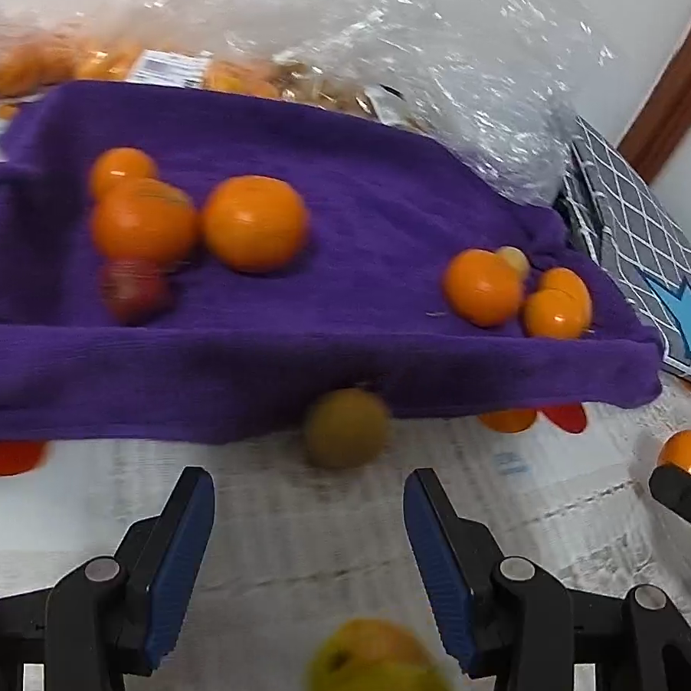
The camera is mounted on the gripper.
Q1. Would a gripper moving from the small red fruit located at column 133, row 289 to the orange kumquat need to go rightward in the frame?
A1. yes

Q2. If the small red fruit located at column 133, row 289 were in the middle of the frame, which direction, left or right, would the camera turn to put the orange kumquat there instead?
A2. right

